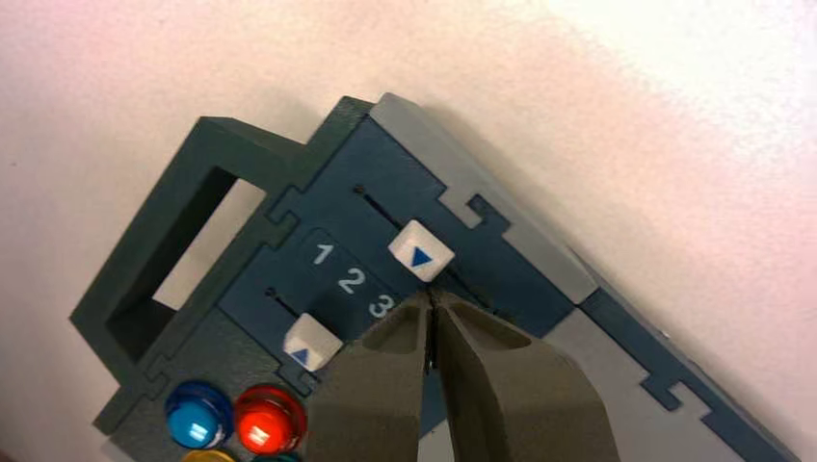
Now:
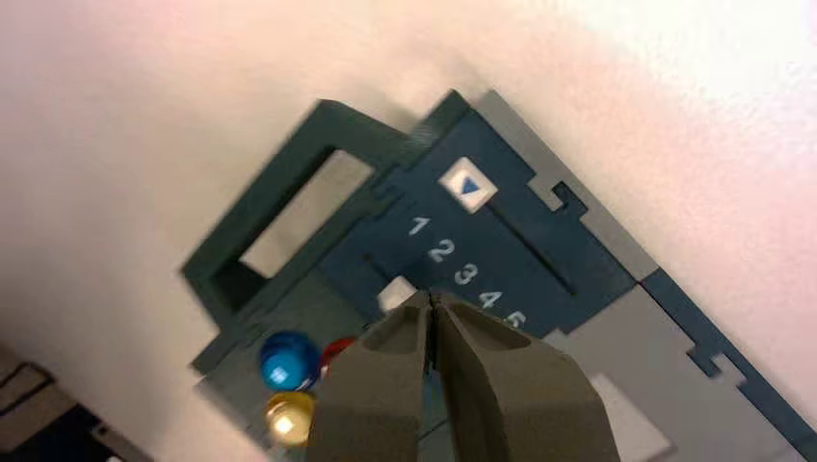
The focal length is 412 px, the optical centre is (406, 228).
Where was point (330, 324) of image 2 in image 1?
[240, 369]
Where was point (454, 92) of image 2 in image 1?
[346, 99]
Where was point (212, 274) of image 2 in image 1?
[107, 318]
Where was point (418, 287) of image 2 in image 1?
[327, 324]
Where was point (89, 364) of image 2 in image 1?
[18, 418]
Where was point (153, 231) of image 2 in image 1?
[77, 269]
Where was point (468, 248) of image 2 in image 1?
[379, 277]
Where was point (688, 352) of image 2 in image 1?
[641, 383]
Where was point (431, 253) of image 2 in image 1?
[339, 285]
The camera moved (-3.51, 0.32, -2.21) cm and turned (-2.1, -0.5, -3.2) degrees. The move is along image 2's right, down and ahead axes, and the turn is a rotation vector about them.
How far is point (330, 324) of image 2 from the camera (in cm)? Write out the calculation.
Match in image 1: (240, 369)
Lens distortion: small
Corrected for the turn = (240, 369) rotated by (2.1, 0.5, 3.2) degrees = (239, 343)
Shift in x = 239 - 330 = -91 px
Pixels from centre = 239 - 406 = -167 px
Depth = (focal length * move right - pixels from centre * move ahead) / shift = (412 * (-3.51) - (-167) * (-2.21)) / (-91) = (-1446.12 - 369.07) / (-91) = -1815.19 / (-91) = 19.9 cm
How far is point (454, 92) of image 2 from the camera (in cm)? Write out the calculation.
Match in image 1: (346, 99)
Lens distortion: small
Corrected for the turn = (346, 99) rotated by (2.1, 0.5, 3.2) degrees = (357, 79)
Shift in x = 357 - 454 = -97 px
Pixels from centre = 357 - 406 = -49 px
Depth = (focal length * move right - pixels from centre * move ahead) / shift = (412 * (-3.51) - (-49) * (-2.21)) / (-97) = (-1446.12 - 108.29) / (-97) = -1554.41 / (-97) = 16.0 cm
